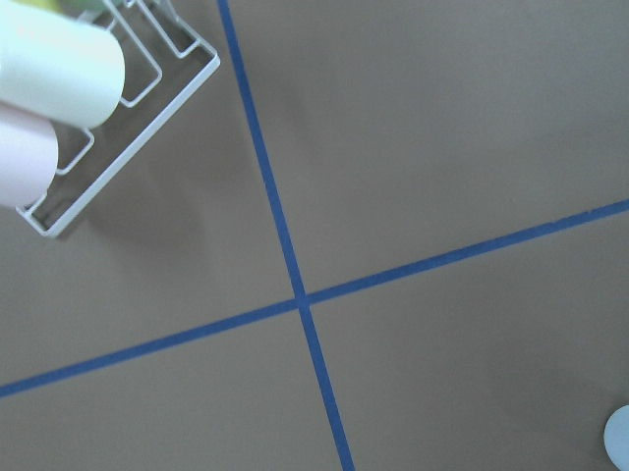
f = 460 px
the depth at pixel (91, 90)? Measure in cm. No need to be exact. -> About 33 centimetres.
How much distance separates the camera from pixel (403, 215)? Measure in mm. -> About 413 millimetres.
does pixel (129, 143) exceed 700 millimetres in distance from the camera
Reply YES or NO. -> NO.
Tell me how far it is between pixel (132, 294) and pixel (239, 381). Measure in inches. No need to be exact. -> About 5 inches.
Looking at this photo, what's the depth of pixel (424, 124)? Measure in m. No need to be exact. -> About 0.43 metres.
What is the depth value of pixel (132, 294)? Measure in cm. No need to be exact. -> About 41 centimetres.
